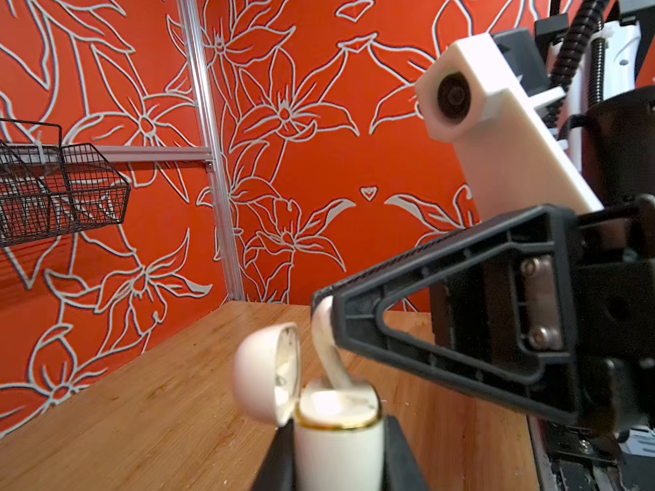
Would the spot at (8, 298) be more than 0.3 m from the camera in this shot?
Yes.
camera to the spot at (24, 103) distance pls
That's 55.5 cm.
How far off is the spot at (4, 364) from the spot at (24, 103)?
Around 39.7 cm, point to point.
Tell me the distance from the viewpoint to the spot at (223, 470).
Maybe 38.9 cm.
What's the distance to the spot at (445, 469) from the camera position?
The camera is 34.8 cm from the spot at (445, 469).
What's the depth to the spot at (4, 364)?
I'd say 53.3 cm.
